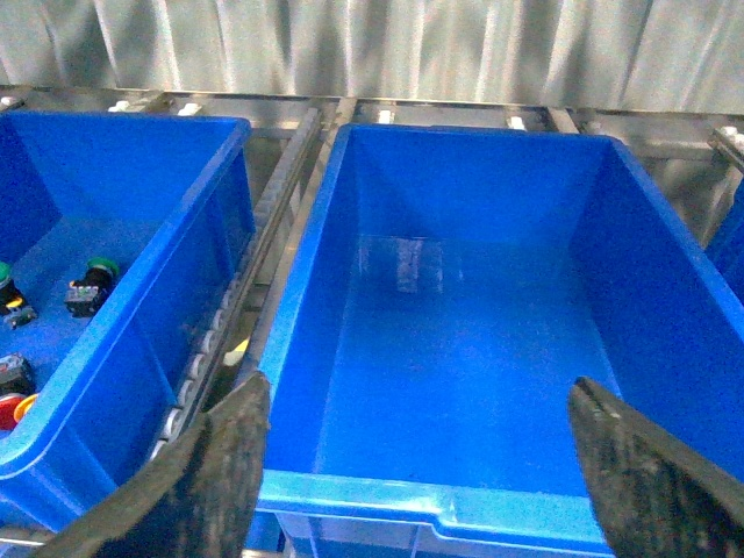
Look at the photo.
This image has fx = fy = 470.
<question>The box located at column 350, row 506 - right of the hand or not?</question>
<answer>no</answer>
<question>If the end effector travels 0.14 m straight along where it's pointed, does it stop short of the box located at column 350, row 506?</question>
<answer>no</answer>
<question>Vertical misalignment, gripper frame, to the box located at column 350, row 506: how much and which way, in m?</question>
<answer>down: 0.14</answer>
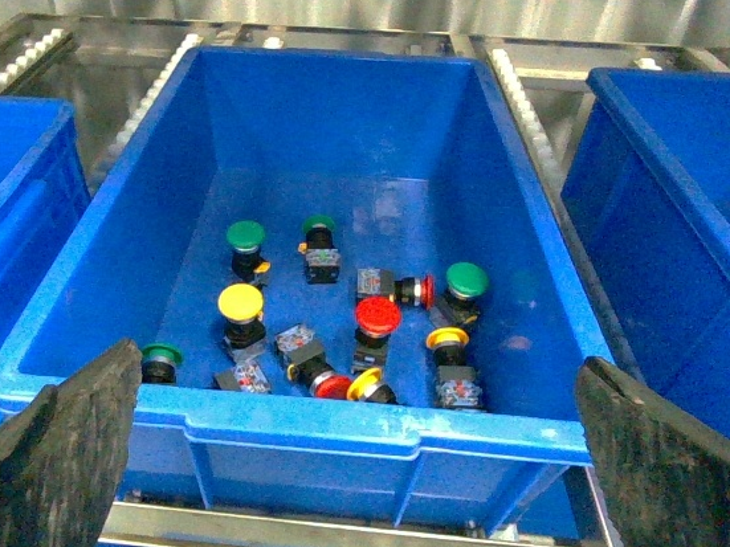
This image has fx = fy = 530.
<question>The red button located at column 378, row 317 - right of the hand or not?</question>
<answer>yes</answer>
<question>If the end effector travels 0.1 m straight along where it's pointed, does it stop short of the red button located at column 378, row 317?</question>
<answer>yes</answer>
<question>Vertical misalignment, gripper frame, to the source bin located at column 281, row 413: how much and which way, in m?</question>
<answer>down: 0.14</answer>
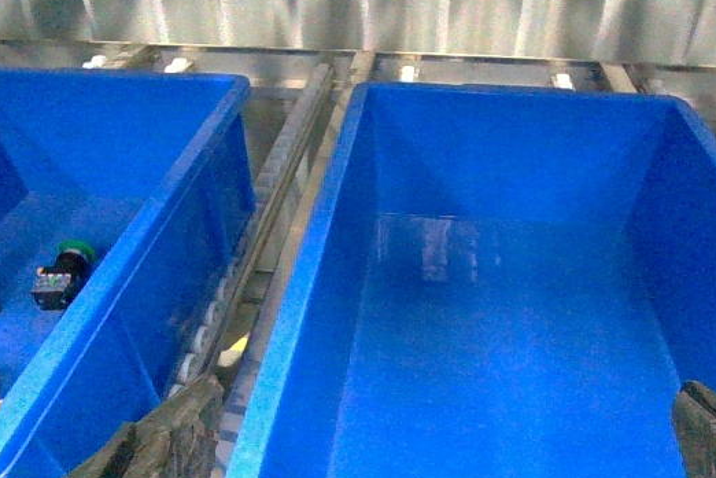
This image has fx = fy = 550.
<question>The empty blue bin located at column 295, row 348 - right of the hand or not?</question>
<answer>no</answer>
<question>If the end effector travels 0.4 m straight along where it's pointed, does it stop short of the empty blue bin located at column 295, row 348?</question>
<answer>no</answer>
